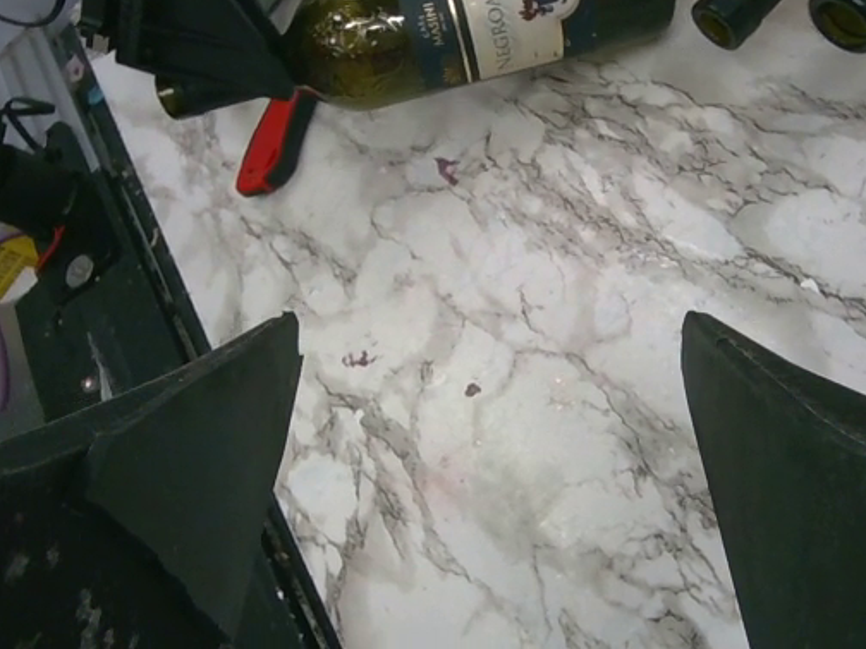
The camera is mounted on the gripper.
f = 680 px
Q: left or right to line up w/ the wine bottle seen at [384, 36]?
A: left
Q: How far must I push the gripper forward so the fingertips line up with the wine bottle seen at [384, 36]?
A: 23.1 cm
